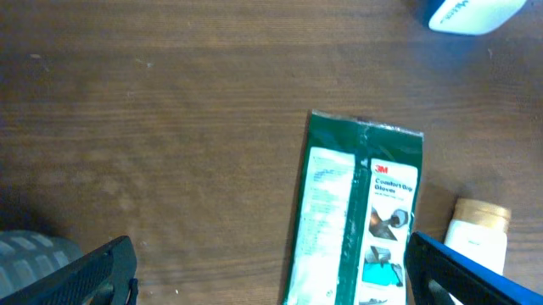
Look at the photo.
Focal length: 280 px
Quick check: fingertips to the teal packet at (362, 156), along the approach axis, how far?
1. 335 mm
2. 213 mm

2.

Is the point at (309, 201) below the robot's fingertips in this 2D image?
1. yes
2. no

2.

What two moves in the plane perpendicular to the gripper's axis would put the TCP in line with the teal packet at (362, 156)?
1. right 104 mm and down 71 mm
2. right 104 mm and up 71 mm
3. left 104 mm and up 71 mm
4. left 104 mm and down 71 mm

1.

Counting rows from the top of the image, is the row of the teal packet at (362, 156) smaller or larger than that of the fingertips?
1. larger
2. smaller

2.

